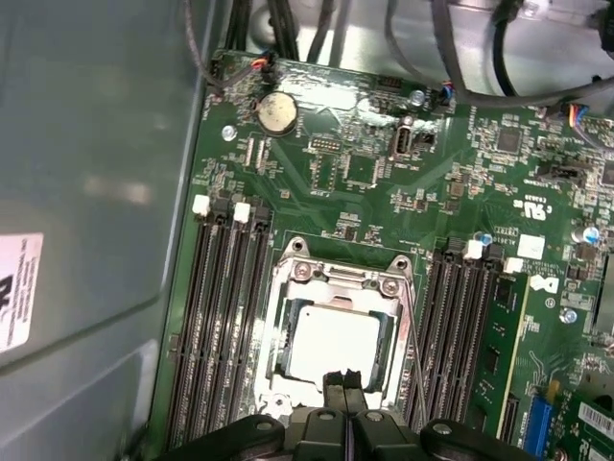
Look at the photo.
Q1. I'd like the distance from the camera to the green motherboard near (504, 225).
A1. ~20.1 centimeters

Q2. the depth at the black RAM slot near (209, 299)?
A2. ~20.1 centimeters

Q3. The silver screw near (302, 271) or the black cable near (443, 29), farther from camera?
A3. The silver screw

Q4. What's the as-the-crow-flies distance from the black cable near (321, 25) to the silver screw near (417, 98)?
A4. ~7.1 centimeters

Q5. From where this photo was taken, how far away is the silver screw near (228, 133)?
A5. ~20.0 centimeters

